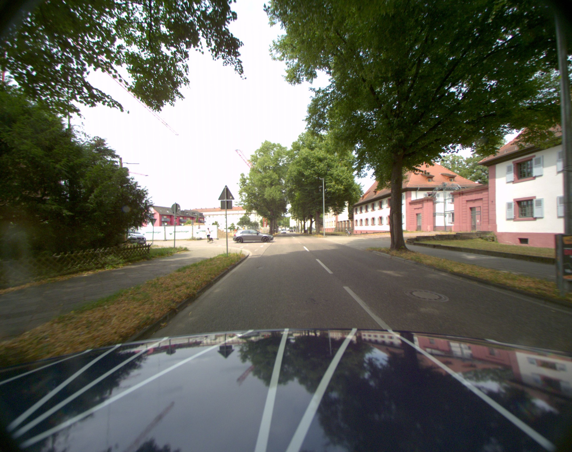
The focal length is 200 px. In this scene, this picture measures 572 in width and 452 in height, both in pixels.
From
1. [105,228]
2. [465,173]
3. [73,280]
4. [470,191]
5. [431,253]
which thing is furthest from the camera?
[465,173]

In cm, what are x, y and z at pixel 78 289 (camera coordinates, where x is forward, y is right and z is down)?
(523, -543, 160)

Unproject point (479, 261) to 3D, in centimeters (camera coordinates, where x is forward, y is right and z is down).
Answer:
(769, 736, 129)

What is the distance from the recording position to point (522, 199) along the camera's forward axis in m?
15.4

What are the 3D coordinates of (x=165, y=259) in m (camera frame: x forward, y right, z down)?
(10.20, -6.19, 1.59)

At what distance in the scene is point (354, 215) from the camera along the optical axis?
52278 millimetres

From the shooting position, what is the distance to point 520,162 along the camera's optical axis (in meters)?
15.6

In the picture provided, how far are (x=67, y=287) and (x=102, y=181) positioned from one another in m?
4.02

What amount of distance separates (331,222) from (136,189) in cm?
7242

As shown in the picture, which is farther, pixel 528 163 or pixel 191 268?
pixel 528 163

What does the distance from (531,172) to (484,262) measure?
14.4 metres

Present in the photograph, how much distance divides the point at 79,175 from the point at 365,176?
16.3m

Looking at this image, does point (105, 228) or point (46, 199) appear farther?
point (105, 228)

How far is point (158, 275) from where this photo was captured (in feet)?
22.4

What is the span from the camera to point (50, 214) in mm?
6386

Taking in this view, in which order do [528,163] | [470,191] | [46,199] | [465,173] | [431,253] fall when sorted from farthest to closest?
[465,173] → [470,191] → [528,163] → [431,253] → [46,199]

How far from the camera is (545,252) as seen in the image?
9.65 metres

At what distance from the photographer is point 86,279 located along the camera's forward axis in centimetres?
614

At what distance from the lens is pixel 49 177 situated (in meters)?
6.36

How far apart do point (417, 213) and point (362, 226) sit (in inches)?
740

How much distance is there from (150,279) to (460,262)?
35.3 feet

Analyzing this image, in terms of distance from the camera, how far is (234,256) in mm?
10846

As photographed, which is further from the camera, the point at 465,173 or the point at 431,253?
the point at 465,173
